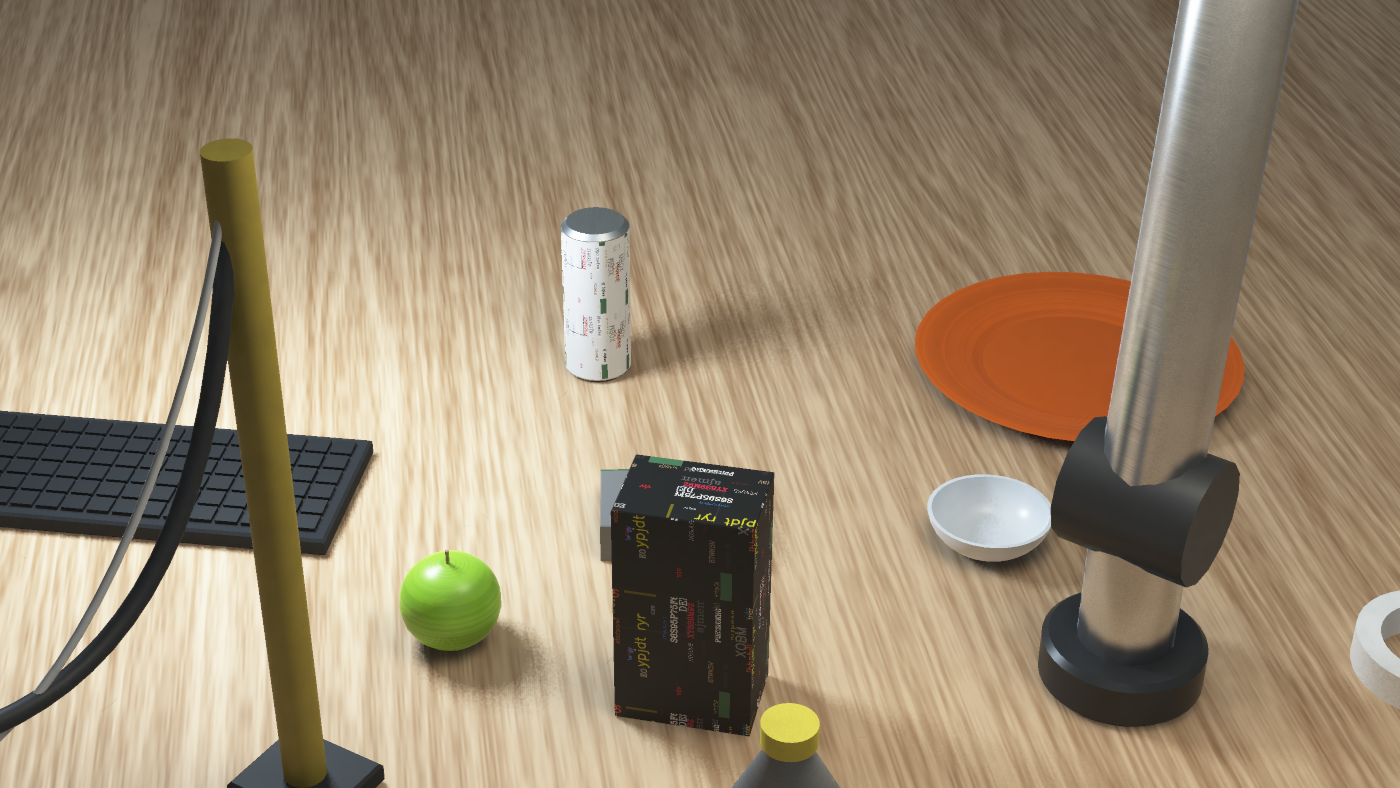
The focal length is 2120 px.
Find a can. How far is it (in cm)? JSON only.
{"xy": [596, 294], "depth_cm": 164.4}
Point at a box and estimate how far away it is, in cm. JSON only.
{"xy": [691, 593], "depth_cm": 128.9}
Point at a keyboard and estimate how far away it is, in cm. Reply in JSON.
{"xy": [116, 460], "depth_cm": 157.2}
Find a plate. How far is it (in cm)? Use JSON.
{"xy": [1036, 350], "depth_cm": 173.0}
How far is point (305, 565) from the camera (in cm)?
148.8
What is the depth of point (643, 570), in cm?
128.7
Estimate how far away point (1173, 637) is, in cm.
135.7
